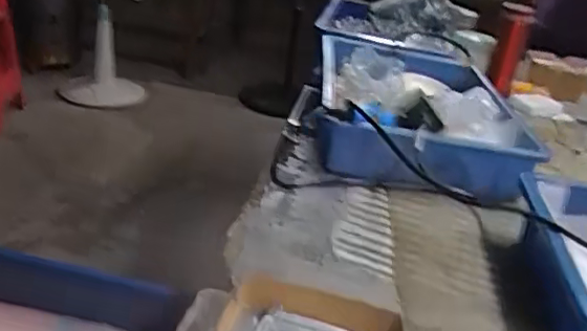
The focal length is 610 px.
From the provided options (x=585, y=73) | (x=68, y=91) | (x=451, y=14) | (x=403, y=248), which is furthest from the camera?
(x=68, y=91)

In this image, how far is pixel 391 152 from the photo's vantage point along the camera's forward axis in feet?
2.455

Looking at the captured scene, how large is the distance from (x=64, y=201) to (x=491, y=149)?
1252mm

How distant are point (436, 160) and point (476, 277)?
0.189 meters

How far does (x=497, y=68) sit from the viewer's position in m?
1.151

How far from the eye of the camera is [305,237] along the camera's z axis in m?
0.639

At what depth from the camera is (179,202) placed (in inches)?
61.89

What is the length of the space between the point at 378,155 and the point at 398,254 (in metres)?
0.154

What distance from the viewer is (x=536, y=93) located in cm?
119.9

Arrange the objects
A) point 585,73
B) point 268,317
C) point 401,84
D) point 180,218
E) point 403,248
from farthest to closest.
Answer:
point 180,218 → point 585,73 → point 401,84 → point 403,248 → point 268,317

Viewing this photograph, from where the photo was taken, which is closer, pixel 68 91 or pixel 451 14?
pixel 451 14

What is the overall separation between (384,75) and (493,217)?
0.361 meters

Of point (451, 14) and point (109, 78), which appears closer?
point (451, 14)

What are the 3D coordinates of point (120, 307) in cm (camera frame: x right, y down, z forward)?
(-19.2, 15.7, 67.7)

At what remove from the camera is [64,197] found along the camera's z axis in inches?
65.01

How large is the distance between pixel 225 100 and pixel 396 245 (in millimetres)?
1727

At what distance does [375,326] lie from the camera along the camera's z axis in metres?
0.447

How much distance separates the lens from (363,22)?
125.0cm

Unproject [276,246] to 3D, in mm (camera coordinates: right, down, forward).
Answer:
(-18, 83, 624)

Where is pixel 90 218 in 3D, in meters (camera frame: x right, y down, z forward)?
(-0.541, 0.141, 1.638)

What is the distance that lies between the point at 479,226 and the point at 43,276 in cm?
49.0

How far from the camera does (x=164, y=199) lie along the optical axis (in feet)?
5.227

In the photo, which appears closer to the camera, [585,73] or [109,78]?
[585,73]
